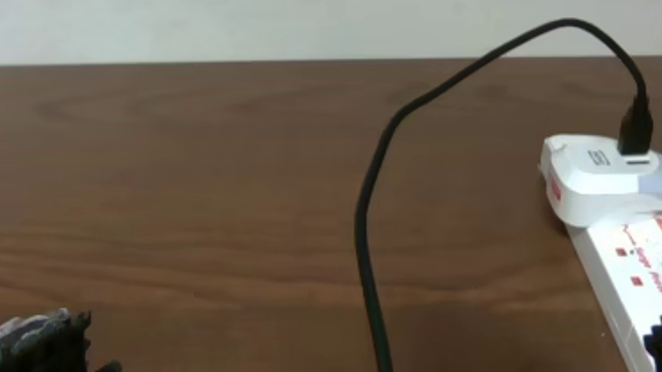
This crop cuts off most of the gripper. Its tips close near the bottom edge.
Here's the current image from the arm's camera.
- tool tip to the black plug, distance please
A) 175 millimeters
B) 291 millimeters
- B
- Where's the white adapter seen at (611, 189) relative to the claw, left or right?
A) left
B) right
- B
- From the camera, how far is the white adapter seen at (611, 189)?
A) 669 millimeters
B) 1362 millimeters
C) 328 millimeters
D) 161 millimeters
- C
